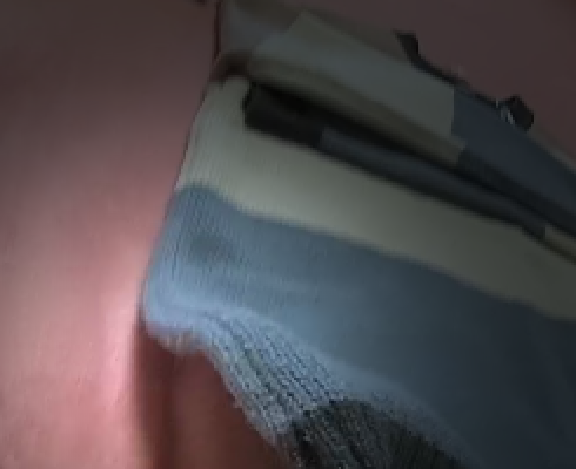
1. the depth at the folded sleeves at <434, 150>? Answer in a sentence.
The folded sleeves at <434, 150> sit about 0.331 m away.
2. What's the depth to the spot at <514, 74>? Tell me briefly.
Roughly 0.616 m.
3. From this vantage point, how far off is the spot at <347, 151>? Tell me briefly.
About 0.313 m.
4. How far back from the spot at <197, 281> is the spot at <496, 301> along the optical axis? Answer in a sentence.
The spot at <496, 301> sits 0.082 m further back.
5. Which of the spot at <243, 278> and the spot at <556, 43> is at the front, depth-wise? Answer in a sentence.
The spot at <243, 278> is closest.
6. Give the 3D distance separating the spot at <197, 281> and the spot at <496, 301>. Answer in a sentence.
It comes to 0.179 m.
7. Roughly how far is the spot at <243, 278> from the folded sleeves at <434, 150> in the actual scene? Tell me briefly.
Straight line: 0.172 m.
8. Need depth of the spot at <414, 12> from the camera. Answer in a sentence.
The spot at <414, 12> sits about 0.584 m away.
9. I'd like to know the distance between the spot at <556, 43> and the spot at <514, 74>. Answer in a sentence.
I get 0.397 m.
